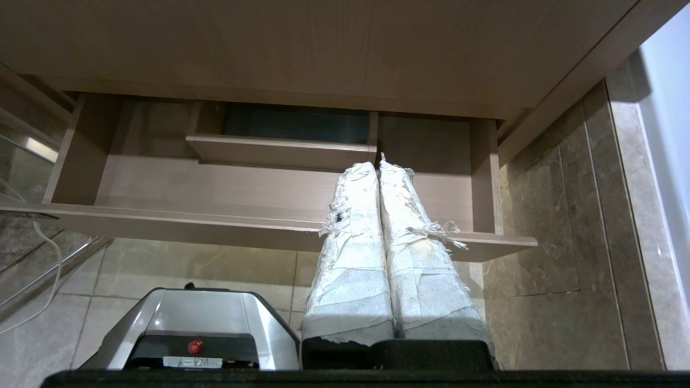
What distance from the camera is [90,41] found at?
55.5 cm

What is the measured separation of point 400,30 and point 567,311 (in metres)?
0.588

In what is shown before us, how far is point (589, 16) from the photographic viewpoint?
447mm

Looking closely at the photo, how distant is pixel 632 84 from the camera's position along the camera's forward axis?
573 mm

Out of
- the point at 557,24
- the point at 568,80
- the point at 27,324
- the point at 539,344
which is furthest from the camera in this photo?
the point at 27,324

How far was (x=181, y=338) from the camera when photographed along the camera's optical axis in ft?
2.497

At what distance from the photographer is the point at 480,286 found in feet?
3.400

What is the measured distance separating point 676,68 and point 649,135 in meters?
0.129

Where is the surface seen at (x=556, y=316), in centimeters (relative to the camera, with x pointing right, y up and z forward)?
(41.8, -23.7, 67.3)

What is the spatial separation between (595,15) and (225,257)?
1.021 metres

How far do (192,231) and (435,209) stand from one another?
55.4cm

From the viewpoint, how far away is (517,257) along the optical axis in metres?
0.847

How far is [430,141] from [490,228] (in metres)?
0.282

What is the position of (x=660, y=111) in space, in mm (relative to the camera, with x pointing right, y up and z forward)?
(502, 137, 539)

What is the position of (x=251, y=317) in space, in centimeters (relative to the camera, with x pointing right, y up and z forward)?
(-21.2, -27.2, 77.4)

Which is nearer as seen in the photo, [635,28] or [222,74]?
[635,28]

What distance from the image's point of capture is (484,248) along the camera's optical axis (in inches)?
25.70

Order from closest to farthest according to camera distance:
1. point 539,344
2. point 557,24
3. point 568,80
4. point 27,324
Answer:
point 557,24
point 568,80
point 539,344
point 27,324

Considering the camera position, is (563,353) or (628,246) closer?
(628,246)

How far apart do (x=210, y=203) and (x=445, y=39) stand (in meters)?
0.636

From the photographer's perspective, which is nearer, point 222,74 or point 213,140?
point 222,74

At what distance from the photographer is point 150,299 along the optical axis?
2.576ft

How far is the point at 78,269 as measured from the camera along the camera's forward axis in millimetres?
1031
